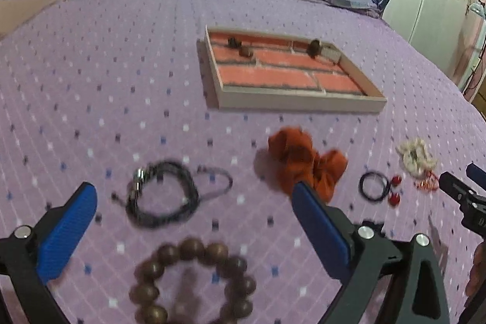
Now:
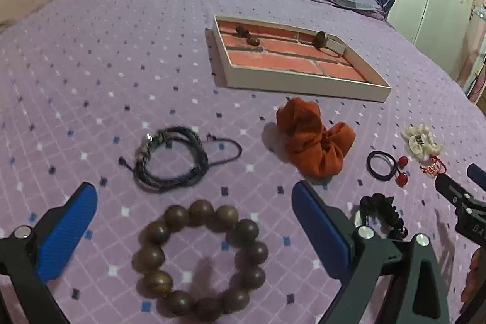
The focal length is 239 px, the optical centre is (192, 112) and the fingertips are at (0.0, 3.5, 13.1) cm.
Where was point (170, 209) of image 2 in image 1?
[162, 248]
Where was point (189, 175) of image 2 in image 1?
[180, 210]
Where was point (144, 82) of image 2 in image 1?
[134, 107]
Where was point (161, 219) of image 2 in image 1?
[154, 256]
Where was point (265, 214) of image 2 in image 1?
[255, 245]
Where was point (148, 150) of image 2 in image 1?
[139, 187]
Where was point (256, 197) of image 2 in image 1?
[246, 229]
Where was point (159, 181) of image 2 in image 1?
[151, 216]
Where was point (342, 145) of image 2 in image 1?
[334, 173]
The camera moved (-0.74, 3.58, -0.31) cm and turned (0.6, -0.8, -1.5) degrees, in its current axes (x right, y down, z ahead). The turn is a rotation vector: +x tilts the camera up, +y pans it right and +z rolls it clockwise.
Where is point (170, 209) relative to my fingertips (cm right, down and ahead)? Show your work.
Match in image 1: (162, 248)
Lens distortion: too large to triangulate
Depth: about 16.8 cm
Right of the camera: about -1.7 cm
Down from the camera: about 7.3 cm
From the fingertips = (right, down, depth) - fingertips = (-1.7, 7.3, 16.8) - (0.0, 3.5, 13.1) = (-1.7, 3.8, 3.7) cm
Between the fingers? no
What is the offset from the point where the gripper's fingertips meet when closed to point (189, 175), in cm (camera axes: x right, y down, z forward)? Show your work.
Match in image 1: (180, 210)
Lens distortion: too large to triangulate
Depth: about 20.1 cm
Right of the camera: about -0.3 cm
Down from the camera: about 5.5 cm
From the fingertips = (right, down, depth) - fingertips = (-0.3, 5.5, 20.1) - (0.0, 3.5, 13.1) = (-0.3, 2.0, 7.0) cm
Between the fingers? no
